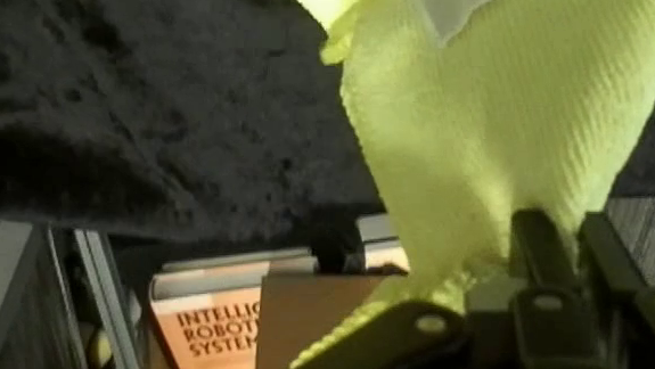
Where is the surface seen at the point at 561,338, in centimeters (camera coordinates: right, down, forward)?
(3.2, 2.1, 11.4)

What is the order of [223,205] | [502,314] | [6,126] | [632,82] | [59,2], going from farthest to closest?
[223,205] > [6,126] > [59,2] > [632,82] > [502,314]

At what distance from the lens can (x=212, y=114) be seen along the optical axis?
0.362 metres

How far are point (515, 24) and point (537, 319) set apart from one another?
0.070m

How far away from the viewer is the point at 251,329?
37.28 inches

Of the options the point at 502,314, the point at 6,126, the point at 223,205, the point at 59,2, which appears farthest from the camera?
the point at 223,205

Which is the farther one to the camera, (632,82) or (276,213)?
(276,213)

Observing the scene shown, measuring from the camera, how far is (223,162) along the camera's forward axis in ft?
1.239

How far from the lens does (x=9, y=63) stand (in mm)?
347

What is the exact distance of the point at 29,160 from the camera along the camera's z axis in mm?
367

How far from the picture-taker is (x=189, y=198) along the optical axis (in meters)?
0.385

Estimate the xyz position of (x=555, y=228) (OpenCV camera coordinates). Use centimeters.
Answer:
(4.4, 0.8, 15.7)

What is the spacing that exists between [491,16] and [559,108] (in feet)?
0.081

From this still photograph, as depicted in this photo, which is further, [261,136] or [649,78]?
[261,136]

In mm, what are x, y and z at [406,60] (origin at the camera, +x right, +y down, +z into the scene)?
(17, -27, 180)

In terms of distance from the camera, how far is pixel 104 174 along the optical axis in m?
0.374

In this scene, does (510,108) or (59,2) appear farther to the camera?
(59,2)

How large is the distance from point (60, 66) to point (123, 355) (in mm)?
1298

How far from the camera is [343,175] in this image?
15.14 inches

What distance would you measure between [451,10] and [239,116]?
0.200 m

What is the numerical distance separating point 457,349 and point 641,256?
1.702m

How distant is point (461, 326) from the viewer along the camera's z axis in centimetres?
12.1

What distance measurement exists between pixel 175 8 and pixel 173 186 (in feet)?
0.279
